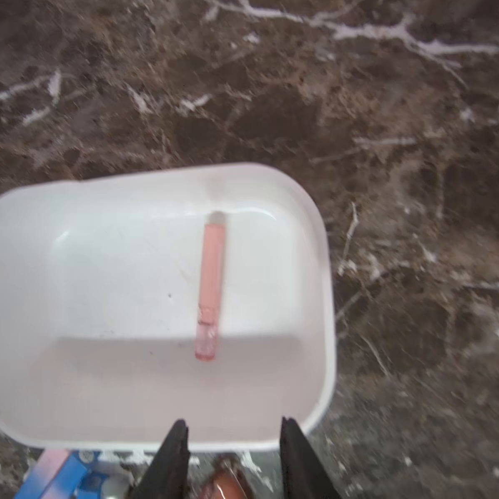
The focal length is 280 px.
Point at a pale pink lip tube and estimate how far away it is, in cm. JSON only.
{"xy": [210, 295], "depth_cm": 23.1}
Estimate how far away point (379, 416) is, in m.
0.226
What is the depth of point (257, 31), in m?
0.235
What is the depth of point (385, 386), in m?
0.225
